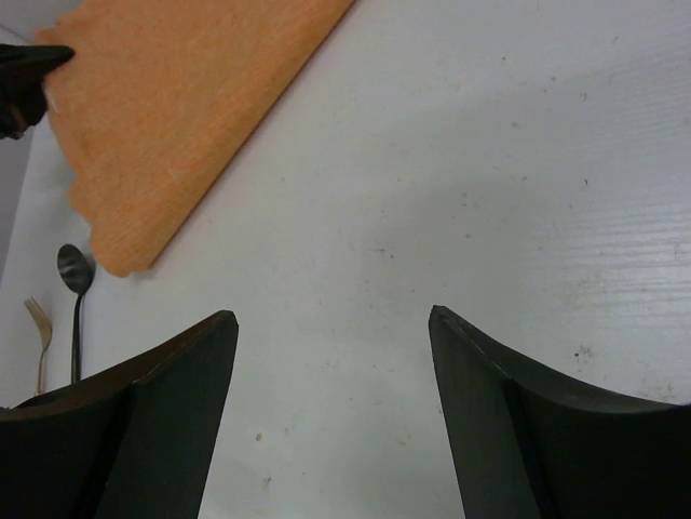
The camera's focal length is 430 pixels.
The correct sideways move for the gripper to avoid the cloth at pixel (168, 81) is to the right.
Along the image's vertical axis, the dark spoon at pixel (76, 270) is displaced from the cloth at pixel (168, 81) in this direction: down.
The correct sideways move for the gripper to avoid the dark spoon at pixel (76, 270) is to the right.
